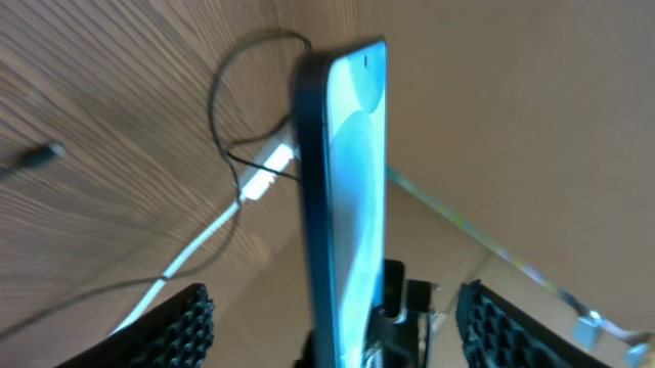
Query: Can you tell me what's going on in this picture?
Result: A lit-up smartphone stands out among loose cables, with a brown wood-grain surface behind it and dark textured gripper fingers at the bottom edge.
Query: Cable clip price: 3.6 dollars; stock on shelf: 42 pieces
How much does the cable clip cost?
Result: The cable clip costs 3.6 dollars.
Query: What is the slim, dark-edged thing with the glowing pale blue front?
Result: A smartphone
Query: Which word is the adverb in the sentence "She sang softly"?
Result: Softly
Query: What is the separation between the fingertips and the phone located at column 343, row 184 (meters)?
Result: 0.036 m
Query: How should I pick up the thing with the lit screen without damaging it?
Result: Hold it gently by its edges and avoid pressing hard on the glass.
